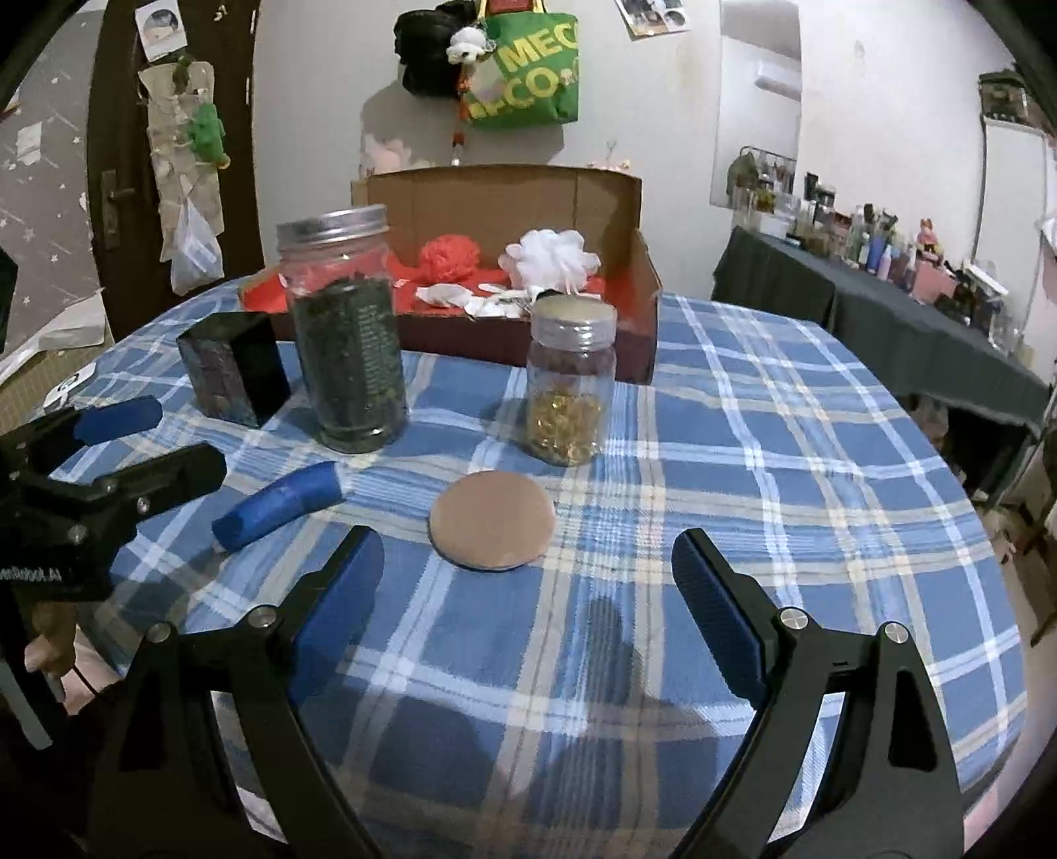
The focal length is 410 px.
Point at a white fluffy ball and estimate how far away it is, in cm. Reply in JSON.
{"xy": [553, 260], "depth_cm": 39.8}
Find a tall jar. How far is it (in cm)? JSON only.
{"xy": [347, 331], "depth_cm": 17.7}
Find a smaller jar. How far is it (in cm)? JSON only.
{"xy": [572, 384], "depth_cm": 18.5}
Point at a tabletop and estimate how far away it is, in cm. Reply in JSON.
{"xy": [760, 423], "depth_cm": 24.5}
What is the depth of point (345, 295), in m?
0.168
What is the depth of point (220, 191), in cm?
105.4
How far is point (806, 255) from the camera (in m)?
0.819
